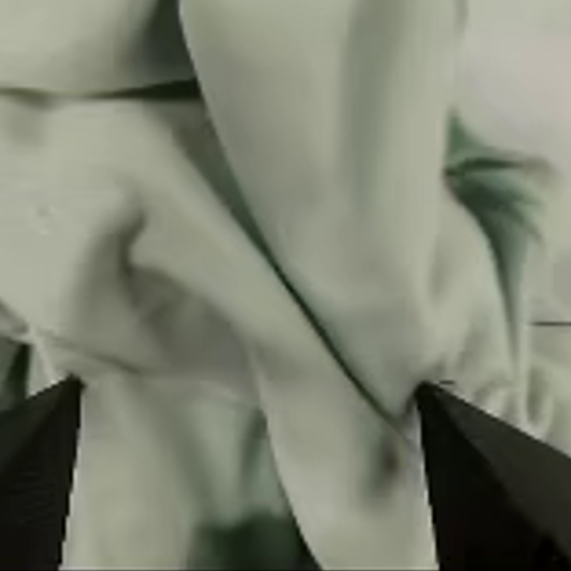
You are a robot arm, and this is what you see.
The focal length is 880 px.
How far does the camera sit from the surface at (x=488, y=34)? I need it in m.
0.229m.
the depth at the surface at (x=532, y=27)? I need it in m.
About 0.228m.
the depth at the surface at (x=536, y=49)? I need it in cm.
Estimated at 22.9cm.
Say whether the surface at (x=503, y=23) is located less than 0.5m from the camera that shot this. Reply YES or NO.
YES
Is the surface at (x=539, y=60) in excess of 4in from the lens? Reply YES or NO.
YES
